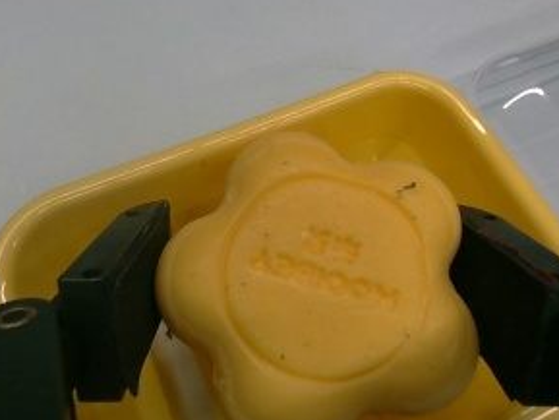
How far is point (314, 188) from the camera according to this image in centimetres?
7.5

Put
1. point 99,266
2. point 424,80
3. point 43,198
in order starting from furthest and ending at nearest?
point 424,80 → point 43,198 → point 99,266

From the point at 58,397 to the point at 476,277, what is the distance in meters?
0.075

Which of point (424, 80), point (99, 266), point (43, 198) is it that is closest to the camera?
point (99, 266)

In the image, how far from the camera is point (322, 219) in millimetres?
73

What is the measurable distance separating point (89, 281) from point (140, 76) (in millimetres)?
114

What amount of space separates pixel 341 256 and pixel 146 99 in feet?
0.367

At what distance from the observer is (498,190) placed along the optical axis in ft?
0.363

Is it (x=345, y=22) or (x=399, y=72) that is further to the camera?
(x=345, y=22)

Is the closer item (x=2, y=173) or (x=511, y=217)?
(x=511, y=217)

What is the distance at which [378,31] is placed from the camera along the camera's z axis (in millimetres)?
173

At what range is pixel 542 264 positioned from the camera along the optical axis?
0.073 m

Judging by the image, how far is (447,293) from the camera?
2.91 inches

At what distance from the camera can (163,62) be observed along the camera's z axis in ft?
0.524

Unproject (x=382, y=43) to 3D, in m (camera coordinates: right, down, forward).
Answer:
(0.041, -0.067, 0.170)

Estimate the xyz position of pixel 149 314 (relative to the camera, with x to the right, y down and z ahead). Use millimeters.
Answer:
(-25, 20, 80)

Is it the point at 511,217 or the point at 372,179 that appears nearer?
the point at 372,179

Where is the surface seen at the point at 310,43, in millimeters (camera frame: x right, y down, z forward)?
(12, -67, 168)

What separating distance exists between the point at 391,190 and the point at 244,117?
88 millimetres

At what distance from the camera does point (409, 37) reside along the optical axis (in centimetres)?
17.2

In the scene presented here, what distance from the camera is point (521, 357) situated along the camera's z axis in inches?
2.87

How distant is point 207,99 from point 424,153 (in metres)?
0.079

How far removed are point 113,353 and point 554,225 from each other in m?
0.101
